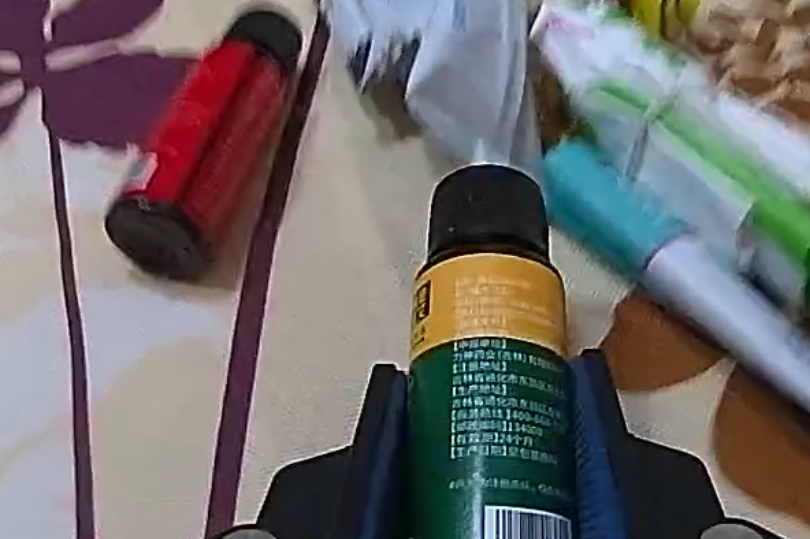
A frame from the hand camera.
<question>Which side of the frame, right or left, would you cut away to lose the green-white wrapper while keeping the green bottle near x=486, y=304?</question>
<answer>right</answer>
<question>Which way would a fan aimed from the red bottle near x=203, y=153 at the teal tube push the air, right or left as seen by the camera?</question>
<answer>right</answer>
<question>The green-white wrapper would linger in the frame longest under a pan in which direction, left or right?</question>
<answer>right</answer>
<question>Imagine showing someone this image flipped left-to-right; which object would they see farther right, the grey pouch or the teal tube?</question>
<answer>the grey pouch</answer>
